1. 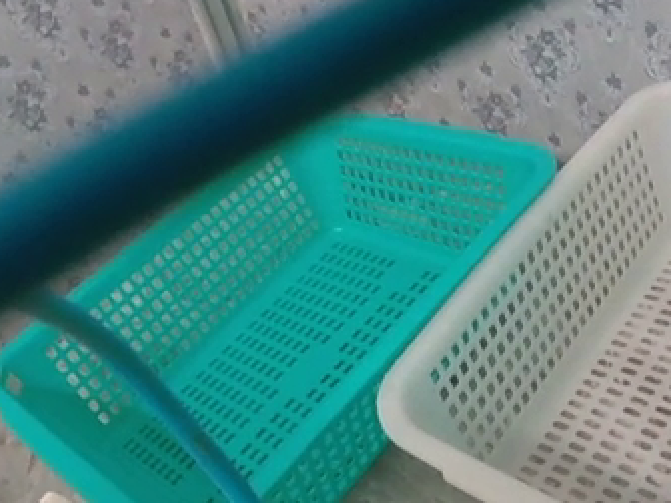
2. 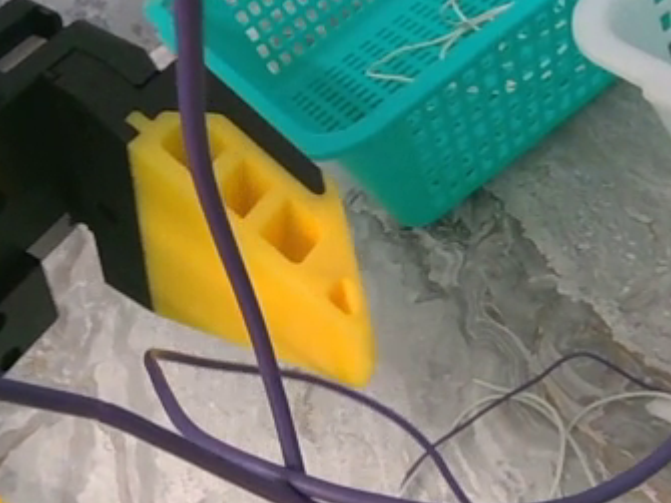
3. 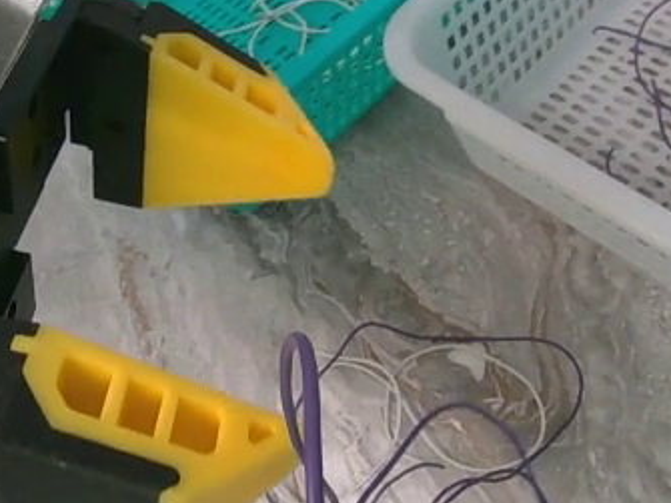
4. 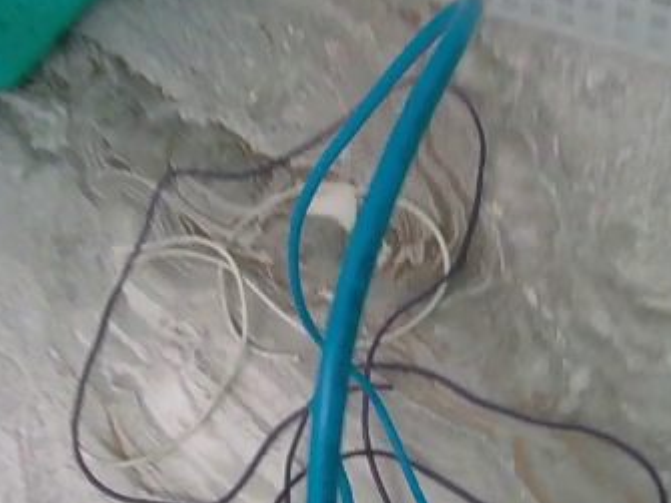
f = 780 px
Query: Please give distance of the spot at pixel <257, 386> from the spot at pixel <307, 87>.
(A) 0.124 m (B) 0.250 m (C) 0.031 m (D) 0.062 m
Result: (A)
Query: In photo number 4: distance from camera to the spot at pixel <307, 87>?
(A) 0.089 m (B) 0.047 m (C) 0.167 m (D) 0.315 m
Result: (D)
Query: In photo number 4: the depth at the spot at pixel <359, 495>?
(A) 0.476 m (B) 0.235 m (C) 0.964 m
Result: (B)
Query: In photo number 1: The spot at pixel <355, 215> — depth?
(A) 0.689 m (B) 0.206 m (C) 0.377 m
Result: (A)
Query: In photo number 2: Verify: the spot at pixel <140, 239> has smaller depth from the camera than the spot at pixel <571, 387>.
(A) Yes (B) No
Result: (A)
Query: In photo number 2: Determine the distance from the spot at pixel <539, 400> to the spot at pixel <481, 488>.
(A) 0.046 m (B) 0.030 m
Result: (A)
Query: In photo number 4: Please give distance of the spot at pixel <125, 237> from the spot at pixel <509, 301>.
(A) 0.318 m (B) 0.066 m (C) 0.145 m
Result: (C)
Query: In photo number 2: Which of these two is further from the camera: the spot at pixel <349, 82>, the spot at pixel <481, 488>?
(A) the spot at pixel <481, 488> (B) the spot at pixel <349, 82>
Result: (B)
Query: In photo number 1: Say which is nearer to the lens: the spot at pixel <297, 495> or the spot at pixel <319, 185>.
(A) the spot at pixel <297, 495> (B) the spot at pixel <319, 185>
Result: (A)
